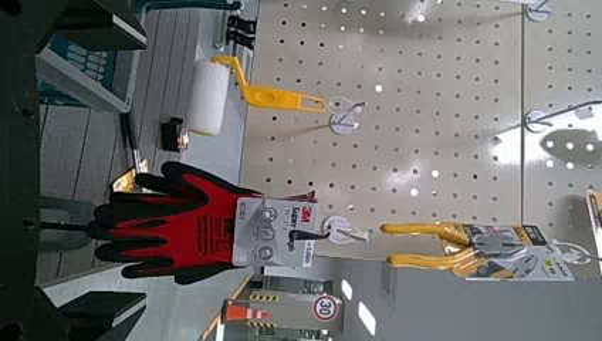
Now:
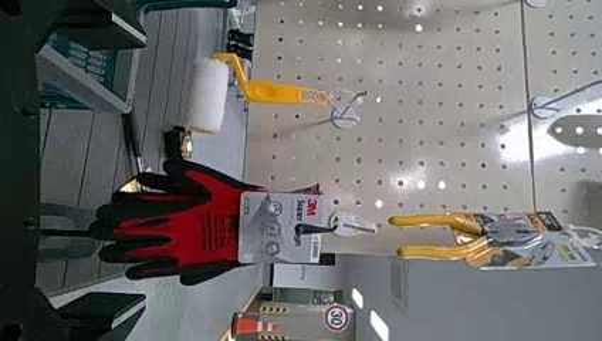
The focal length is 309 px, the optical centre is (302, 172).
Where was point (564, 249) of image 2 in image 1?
[546, 263]
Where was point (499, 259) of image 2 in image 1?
[483, 270]
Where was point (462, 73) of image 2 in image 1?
[460, 83]
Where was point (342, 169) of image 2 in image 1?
[338, 174]
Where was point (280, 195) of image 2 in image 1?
[275, 201]
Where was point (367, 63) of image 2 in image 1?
[366, 69]
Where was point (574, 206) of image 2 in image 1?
[559, 220]
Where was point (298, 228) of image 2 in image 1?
[292, 233]
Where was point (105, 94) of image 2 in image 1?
[104, 94]
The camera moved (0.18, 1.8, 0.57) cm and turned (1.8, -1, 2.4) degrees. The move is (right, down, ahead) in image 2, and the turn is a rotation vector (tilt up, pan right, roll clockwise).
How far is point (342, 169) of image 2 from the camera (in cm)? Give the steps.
Match in image 1: (338, 174)
Lens distortion: small
Without the rotation = (338, 174) rotated by (-1.8, 1, -2.4) degrees = (344, 182)
Disparity in y = 182 - 169 = 13 px
Pixels from centre = 182 - 172 = 10 px
Depth = (focal length · move down - pixels from centre · move ahead) / disparity = (309 · 1.8 - 10 · 0.57) / 13 = (556.2 - 5.7) / 13 = 550.5 / 13 = 42.3 cm
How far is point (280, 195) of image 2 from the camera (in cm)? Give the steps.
Match in image 1: (275, 201)
Lens distortion: small
Without the rotation = (275, 201) rotated by (-1.8, 1, -2.4) degrees = (282, 212)
Disparity in y = 212 - 195 = 17 px
Pixels from centre = 212 - 172 = 40 px
Depth = (focal length · move down - pixels from centre · move ahead) / disparity = (309 · 1.8 - 40 · 0.57) / 17 = (556.2 - 22.8) / 17 = 533.4 / 17 = 31.4 cm
